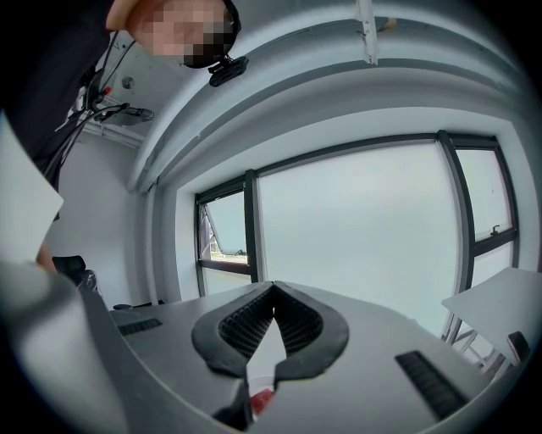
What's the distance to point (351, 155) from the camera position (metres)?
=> 0.779
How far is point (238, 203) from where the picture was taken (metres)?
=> 1.286
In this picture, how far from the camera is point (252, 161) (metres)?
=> 0.967
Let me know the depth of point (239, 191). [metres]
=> 1.226
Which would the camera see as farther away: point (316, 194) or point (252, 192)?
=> point (252, 192)
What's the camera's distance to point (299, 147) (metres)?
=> 0.826
